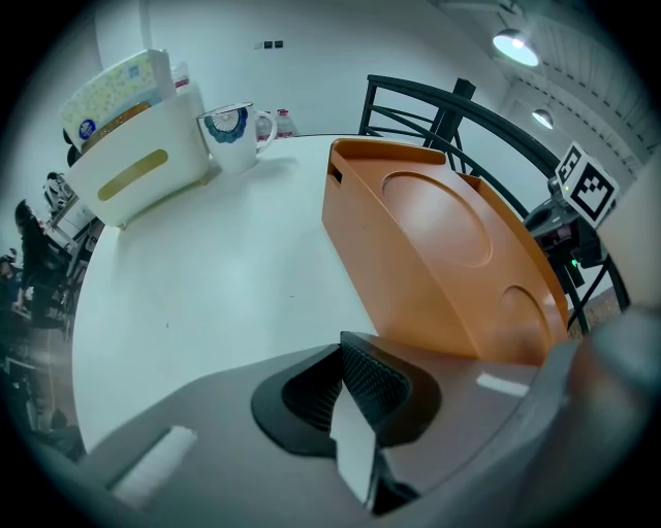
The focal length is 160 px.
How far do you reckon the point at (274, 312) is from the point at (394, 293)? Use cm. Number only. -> 9.0
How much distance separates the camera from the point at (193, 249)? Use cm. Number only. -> 12.8
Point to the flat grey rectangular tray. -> not visible
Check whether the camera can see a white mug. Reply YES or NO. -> YES
